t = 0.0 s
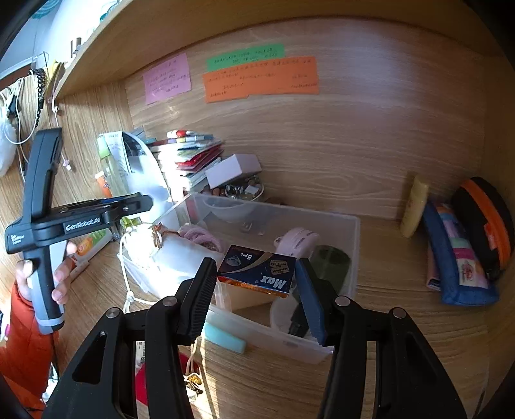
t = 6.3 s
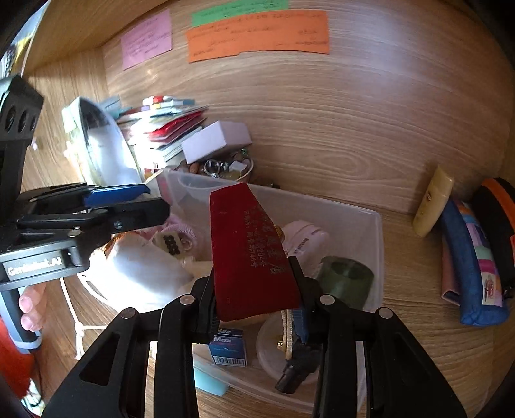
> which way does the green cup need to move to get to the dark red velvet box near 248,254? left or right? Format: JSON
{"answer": "left"}
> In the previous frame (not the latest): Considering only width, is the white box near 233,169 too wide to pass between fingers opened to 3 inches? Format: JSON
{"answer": false}
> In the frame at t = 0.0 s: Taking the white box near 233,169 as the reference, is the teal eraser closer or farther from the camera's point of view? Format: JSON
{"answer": "closer"}
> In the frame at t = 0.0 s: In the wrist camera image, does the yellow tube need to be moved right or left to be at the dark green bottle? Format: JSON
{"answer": "left"}
